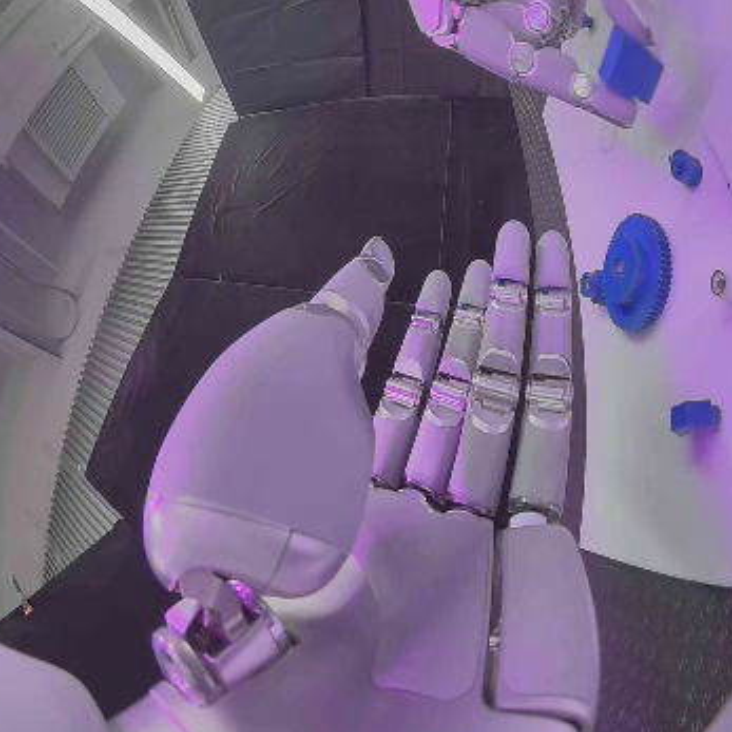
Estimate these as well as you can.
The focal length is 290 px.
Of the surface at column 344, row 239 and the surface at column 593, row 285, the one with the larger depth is the surface at column 344, row 239.
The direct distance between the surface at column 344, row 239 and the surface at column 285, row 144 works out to 478 millimeters.
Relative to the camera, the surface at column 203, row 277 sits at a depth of 916 millimeters.
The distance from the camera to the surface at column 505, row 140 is 739 millimeters.
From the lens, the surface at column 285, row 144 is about 939 millimeters away.
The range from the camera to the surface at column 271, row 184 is 908 millimeters.
